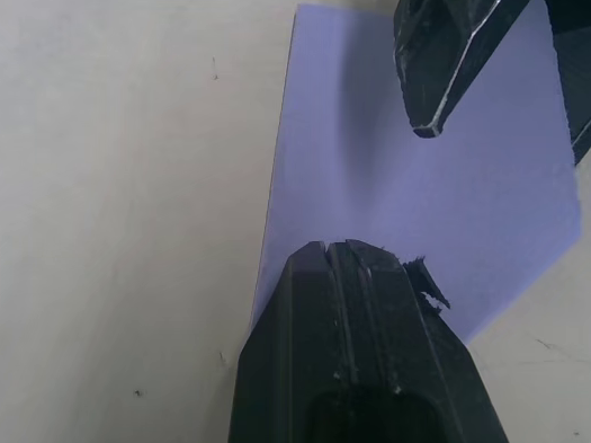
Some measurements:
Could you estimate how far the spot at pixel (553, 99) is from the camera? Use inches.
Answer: 4.1 inches
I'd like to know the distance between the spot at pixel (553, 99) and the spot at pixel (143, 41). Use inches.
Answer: 4.8 inches
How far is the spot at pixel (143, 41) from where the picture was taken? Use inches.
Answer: 5.7 inches
